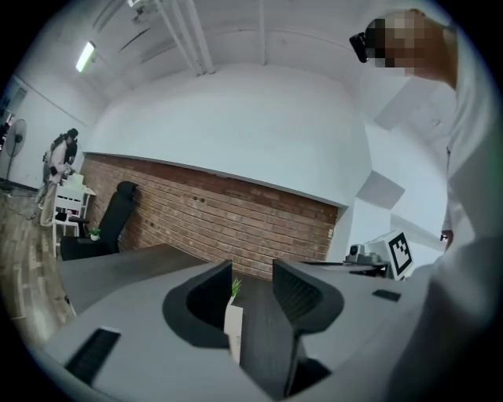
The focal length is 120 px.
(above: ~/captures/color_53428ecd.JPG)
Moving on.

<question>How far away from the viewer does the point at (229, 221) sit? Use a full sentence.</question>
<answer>As far as I can tell, the point at (229, 221) is 868 millimetres from the camera.</answer>
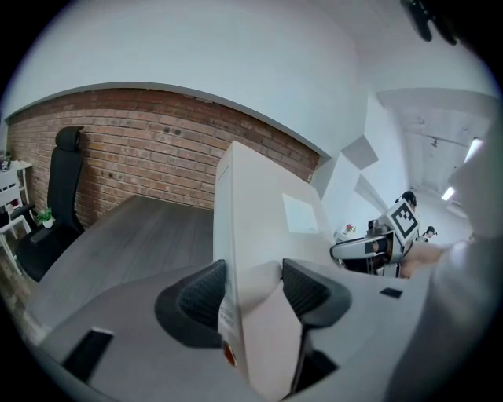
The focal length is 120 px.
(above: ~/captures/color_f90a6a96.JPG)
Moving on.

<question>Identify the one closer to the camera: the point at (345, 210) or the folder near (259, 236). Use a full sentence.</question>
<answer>Of the point at (345, 210) and the folder near (259, 236), the one in front from the camera's view is the folder near (259, 236).</answer>
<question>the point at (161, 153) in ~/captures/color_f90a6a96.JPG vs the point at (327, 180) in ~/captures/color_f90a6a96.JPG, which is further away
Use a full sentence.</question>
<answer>Comparing the point at (161, 153) in ~/captures/color_f90a6a96.JPG with the point at (327, 180) in ~/captures/color_f90a6a96.JPG, the object at greater depth is the point at (327, 180) in ~/captures/color_f90a6a96.JPG.</answer>
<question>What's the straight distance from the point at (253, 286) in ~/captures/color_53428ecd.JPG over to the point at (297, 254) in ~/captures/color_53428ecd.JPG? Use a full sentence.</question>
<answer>The distance separating the point at (253, 286) in ~/captures/color_53428ecd.JPG and the point at (297, 254) in ~/captures/color_53428ecd.JPG is roughly 383 millimetres.</answer>
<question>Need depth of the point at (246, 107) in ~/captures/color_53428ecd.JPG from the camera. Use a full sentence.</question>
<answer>The distance from the camera to the point at (246, 107) in ~/captures/color_53428ecd.JPG is 868 millimetres.</answer>
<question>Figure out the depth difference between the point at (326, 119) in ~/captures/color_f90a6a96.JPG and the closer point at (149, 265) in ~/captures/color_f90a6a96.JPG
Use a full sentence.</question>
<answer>How much farther the point at (326, 119) in ~/captures/color_f90a6a96.JPG is than the point at (149, 265) in ~/captures/color_f90a6a96.JPG from the camera: 389 millimetres.</answer>
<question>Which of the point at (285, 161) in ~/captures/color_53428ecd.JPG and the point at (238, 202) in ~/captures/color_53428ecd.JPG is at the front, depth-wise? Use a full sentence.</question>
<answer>In the depth comparison of the point at (285, 161) in ~/captures/color_53428ecd.JPG and the point at (238, 202) in ~/captures/color_53428ecd.JPG, the closer one is the point at (285, 161) in ~/captures/color_53428ecd.JPG.</answer>
